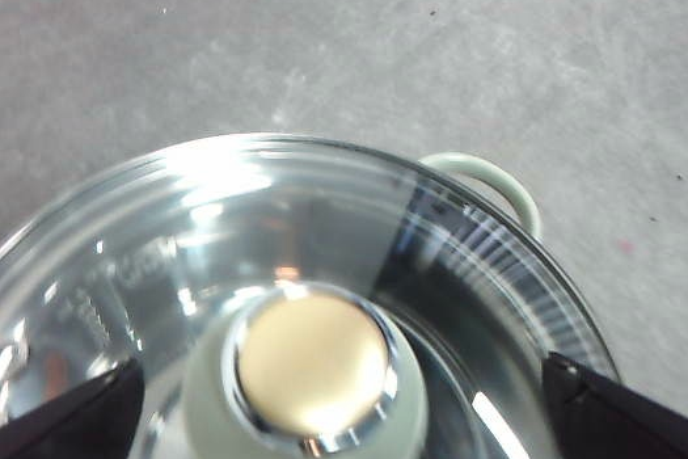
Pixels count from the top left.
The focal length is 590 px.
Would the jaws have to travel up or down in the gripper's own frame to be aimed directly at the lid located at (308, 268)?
down

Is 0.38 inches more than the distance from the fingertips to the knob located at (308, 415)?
nope

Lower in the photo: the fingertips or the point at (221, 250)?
the fingertips

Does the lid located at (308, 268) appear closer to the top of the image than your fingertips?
yep

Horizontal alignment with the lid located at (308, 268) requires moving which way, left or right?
left

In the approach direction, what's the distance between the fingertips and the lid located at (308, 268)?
14.8 centimetres

